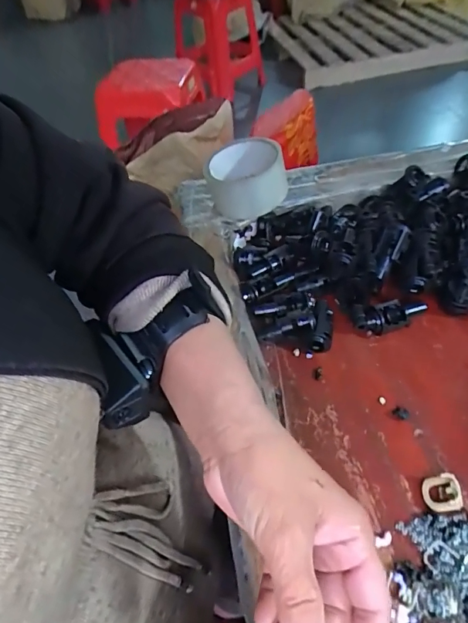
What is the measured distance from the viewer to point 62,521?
179mm

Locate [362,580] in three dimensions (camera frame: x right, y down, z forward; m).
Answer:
(0.059, 0.123, 0.203)

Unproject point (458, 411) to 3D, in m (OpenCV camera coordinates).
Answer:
(0.177, 0.079, 0.350)

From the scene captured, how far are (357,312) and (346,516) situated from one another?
8.94 inches

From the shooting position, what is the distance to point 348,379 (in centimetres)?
37.5

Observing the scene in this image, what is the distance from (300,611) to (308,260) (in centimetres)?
32.2

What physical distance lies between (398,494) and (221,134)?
0.67 metres

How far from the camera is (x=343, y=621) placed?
20.8cm

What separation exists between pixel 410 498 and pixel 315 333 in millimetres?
142

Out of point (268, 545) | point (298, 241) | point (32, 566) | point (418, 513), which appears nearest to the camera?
point (32, 566)

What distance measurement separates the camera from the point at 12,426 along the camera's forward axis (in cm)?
16.1

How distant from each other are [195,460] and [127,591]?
0.14m

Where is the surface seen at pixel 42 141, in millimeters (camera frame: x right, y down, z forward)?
(-107, -95, 247)

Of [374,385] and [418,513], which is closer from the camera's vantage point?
[418,513]

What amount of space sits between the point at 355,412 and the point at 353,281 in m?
0.13

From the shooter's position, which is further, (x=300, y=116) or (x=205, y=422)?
(x=300, y=116)

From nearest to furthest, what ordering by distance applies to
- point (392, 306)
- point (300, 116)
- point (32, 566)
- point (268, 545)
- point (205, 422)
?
point (32, 566) → point (268, 545) → point (205, 422) → point (392, 306) → point (300, 116)

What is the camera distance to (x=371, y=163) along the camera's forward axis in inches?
21.41

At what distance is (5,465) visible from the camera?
0.510 feet

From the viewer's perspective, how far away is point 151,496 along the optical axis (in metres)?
0.29

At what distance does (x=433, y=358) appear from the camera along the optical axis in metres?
0.39

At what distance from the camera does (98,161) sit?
0.904 feet
